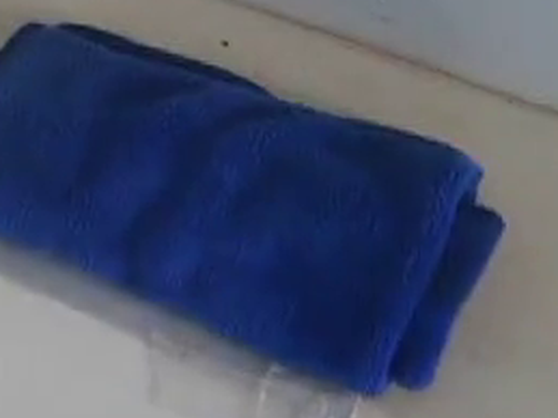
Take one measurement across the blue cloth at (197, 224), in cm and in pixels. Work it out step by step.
Physical size ≈ 7.2 cm
Edge pixels: (168, 307), (249, 83)
Size in the image = √((249 − 168)² + (307 − 83)²) = 238 px
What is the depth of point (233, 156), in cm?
28.7
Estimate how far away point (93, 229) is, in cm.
29.5
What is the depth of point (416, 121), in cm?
32.7
